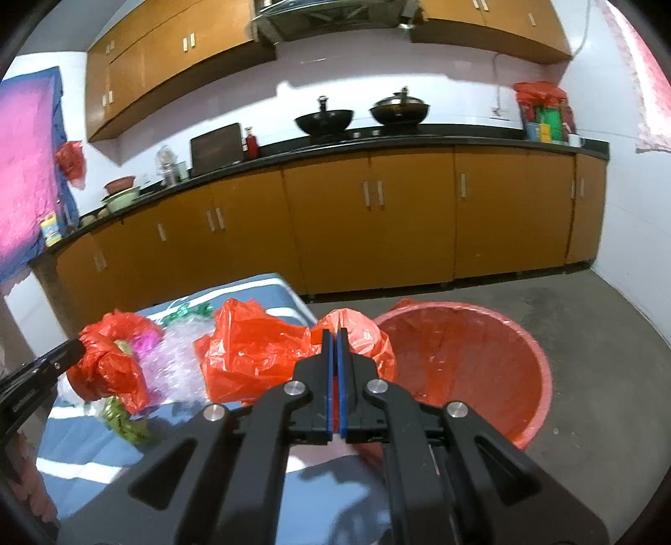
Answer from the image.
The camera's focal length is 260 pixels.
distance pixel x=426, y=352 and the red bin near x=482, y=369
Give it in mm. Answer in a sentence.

It comes to 107 mm.

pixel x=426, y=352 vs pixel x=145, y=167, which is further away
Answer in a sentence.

Pixel x=145, y=167 is the more distant one.

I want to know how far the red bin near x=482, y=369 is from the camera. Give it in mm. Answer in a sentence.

The camera is 357 mm from the red bin near x=482, y=369.

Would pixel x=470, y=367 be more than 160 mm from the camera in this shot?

Yes.

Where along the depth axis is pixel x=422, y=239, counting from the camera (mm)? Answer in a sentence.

Pixel x=422, y=239 sits about 1139 mm away.

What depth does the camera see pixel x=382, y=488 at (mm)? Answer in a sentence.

It's 167 mm away.

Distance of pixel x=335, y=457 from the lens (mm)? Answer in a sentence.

Its depth is about 197 mm.

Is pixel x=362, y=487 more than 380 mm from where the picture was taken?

No.

